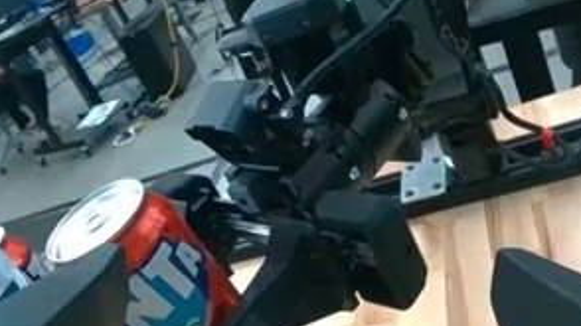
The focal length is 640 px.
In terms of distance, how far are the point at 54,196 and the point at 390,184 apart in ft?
11.153

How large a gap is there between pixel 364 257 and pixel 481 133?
0.391 meters

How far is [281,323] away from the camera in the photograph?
12.40 inches

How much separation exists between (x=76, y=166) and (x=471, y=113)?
377.5cm

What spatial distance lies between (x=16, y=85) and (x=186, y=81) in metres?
1.154

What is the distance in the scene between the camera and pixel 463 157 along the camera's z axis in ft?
2.216

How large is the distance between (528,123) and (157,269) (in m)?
0.530

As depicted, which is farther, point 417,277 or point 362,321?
point 362,321

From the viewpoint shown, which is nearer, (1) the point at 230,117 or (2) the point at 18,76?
(1) the point at 230,117

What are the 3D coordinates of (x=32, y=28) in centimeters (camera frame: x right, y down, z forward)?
(-169.2, -88.0, 408.1)

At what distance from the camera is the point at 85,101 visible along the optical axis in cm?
458.1

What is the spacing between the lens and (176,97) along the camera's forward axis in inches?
173.56

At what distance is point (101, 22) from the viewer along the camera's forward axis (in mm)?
4637

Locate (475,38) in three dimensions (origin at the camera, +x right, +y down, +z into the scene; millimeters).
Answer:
(262, -178, 929)

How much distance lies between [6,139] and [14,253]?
5045 millimetres

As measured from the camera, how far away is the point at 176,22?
4.706m

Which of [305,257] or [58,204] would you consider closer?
[305,257]

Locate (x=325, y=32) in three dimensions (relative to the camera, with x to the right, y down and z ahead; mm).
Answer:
(19, -74, 366)

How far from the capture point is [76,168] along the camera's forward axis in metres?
4.026

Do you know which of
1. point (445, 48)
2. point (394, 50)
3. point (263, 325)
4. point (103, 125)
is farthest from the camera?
point (103, 125)

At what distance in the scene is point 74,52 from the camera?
4580 mm

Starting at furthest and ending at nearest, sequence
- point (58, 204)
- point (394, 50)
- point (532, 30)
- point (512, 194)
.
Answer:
point (58, 204), point (532, 30), point (512, 194), point (394, 50)

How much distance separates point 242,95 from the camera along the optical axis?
0.335 metres
